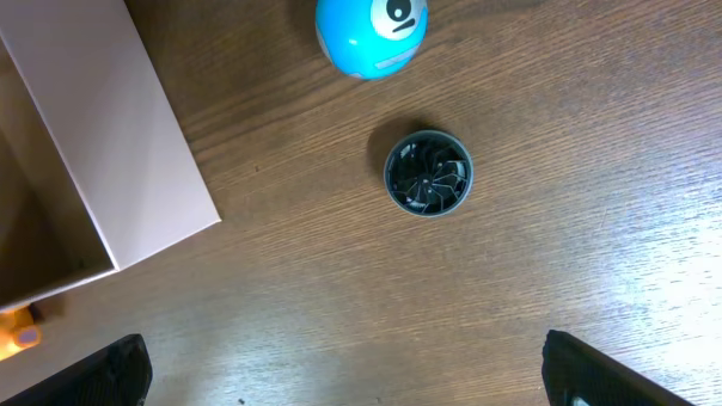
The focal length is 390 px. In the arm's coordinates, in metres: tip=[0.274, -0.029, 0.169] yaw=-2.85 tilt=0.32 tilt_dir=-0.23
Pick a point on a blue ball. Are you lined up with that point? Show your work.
Blue ball: pixel (369, 30)
Spot straight below the gripper: (409, 203)
Gap right in the image ≈ -0.021 m
Gap up in the image ≈ 0.095 m
Image right, in the arm's axes = (cos(yaw), sin(yaw)) = (cos(-2.85), sin(-2.85)) = (-0.958, -0.287)
Image up, in the arm's axes = (-sin(yaw), cos(yaw)) = (0.287, -0.958)
Move = gap right × image right + gap up × image up = -0.021 × (-0.958, -0.287) + 0.095 × (0.287, -0.958) = (0.047, -0.085) m
Target = tip + move = (0.274, -0.029) + (0.047, -0.085) = (0.321, -0.114) m
Length of the move = √(0.047² + (-0.085)²) = 0.097 m
Lined up (within 0.02 m)? 0.097 ≥ 0.02, so no
